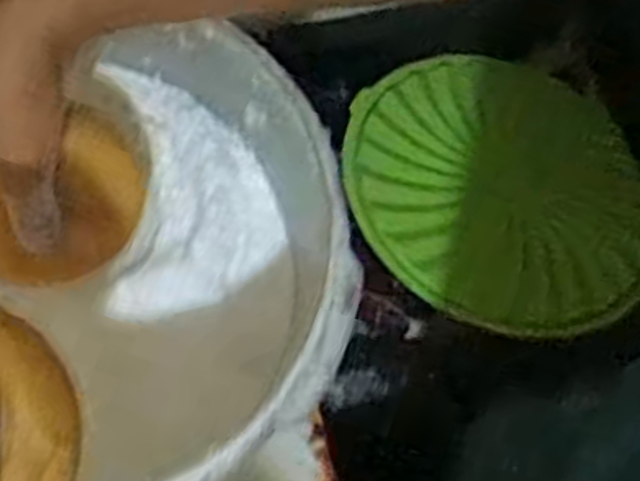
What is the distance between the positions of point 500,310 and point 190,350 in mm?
273

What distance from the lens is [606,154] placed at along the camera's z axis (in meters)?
0.84

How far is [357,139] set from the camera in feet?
2.52

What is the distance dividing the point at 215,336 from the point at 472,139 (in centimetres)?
33.8

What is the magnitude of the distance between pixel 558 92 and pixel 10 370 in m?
0.64

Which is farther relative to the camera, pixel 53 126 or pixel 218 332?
pixel 218 332

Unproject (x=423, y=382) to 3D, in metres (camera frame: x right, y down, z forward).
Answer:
(0.072, 0.100, 0.728)

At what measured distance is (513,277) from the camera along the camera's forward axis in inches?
29.45

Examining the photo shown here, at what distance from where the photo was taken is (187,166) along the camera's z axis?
1.732 ft

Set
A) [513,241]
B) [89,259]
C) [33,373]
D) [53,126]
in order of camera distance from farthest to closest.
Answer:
[513,241] > [89,259] > [53,126] > [33,373]

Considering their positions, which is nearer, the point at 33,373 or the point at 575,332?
the point at 33,373

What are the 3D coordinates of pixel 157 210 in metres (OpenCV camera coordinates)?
(-0.085, -0.016, 0.536)

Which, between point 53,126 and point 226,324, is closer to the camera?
point 53,126

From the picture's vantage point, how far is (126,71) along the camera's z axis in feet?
1.71

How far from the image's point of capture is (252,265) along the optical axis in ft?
1.76

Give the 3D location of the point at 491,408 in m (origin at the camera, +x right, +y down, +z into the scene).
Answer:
(0.116, 0.113, 0.703)

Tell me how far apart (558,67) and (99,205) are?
504 millimetres

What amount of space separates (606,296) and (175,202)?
36.1 cm

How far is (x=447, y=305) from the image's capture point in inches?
28.64

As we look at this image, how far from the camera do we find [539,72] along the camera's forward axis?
85.8 centimetres

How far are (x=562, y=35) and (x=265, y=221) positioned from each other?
0.41 metres

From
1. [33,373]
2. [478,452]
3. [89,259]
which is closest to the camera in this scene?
[33,373]

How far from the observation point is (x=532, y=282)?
29.47 inches
